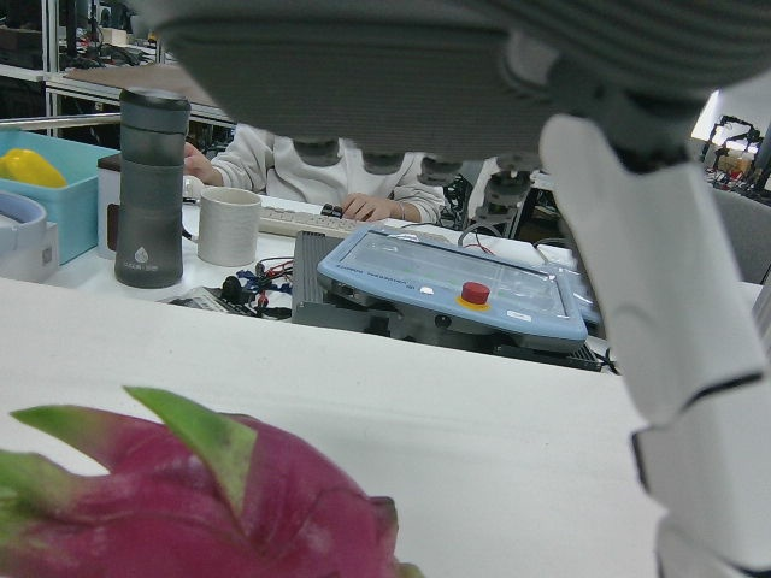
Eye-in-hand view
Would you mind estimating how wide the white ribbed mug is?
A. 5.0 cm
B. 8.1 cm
B.
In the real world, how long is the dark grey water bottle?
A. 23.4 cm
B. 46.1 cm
A.
